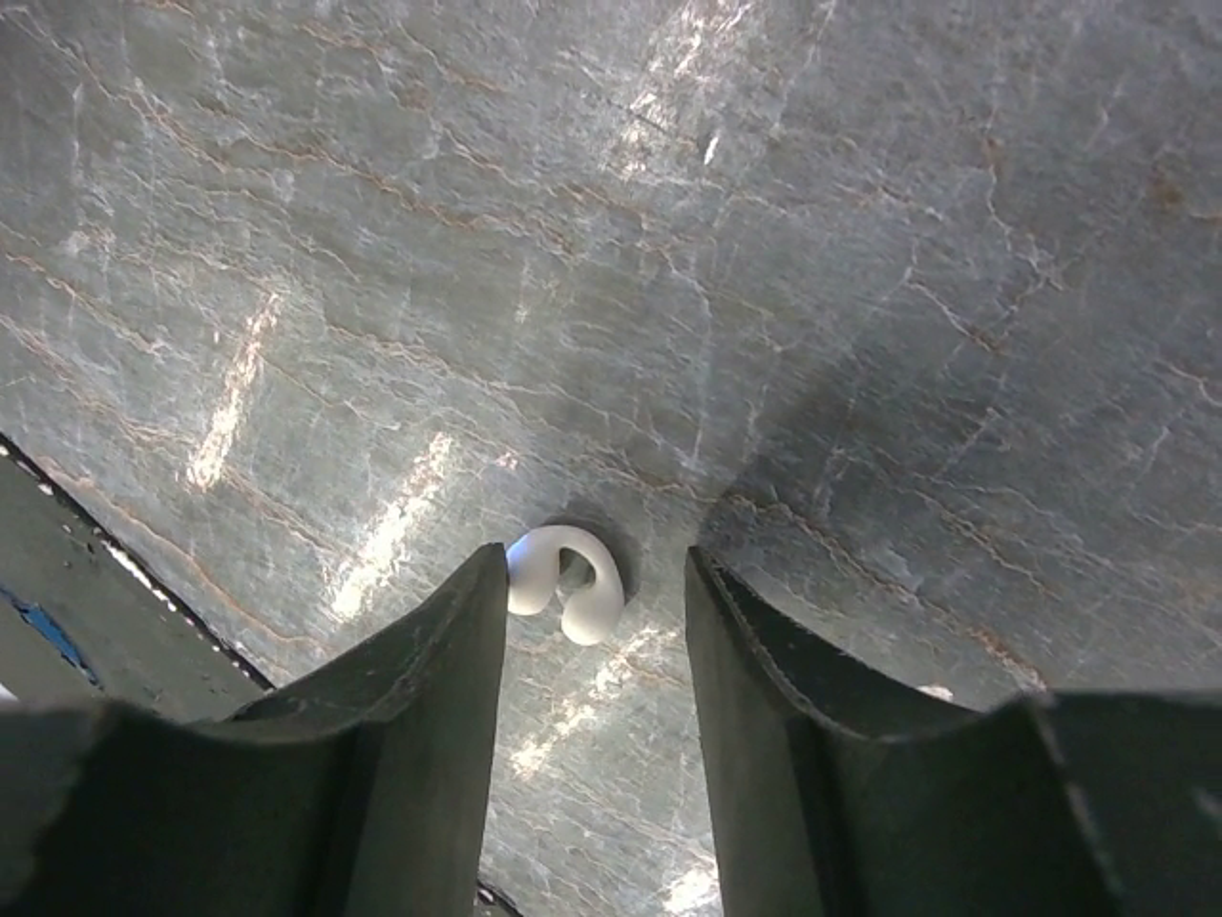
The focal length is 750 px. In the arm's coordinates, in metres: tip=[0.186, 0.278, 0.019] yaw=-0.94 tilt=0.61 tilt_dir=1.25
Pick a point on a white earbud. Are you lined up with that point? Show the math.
White earbud: at (596, 606)
Going straight down, the gripper lands at: (612, 546)
Offset right in the picture ~ -0.002 m
Offset up in the picture ~ -0.012 m
Picture right, in the arm's axes = (cos(yaw), sin(yaw)) = (cos(-0.94), sin(-0.94)) = (0.590, -0.808)
Picture up, in the arm's axes = (-sin(yaw), cos(yaw)) = (0.808, 0.590)
Move = offset right * picture right + offset up * picture up = -0.002 * (0.590, -0.808) + (-0.012) * (0.808, 0.590) = (-0.011, -0.005) m
Target = tip + move = (0.186, 0.278) + (-0.011, -0.005) = (0.175, 0.273) m
Length of the move = sqrt((-0.011)**2 + (-0.005)**2) = 0.012 m
Lined up (within 0.02 m)? 0.012 < 0.02, so yes
